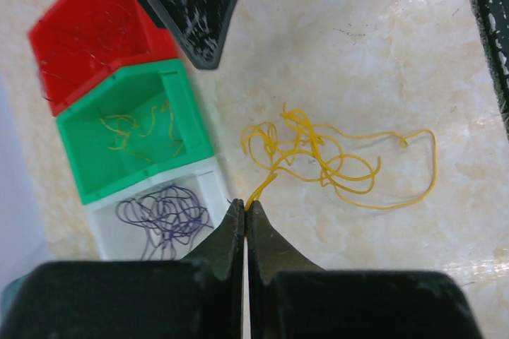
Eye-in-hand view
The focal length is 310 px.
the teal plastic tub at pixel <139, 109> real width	12.1cm
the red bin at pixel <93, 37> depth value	42.9cm
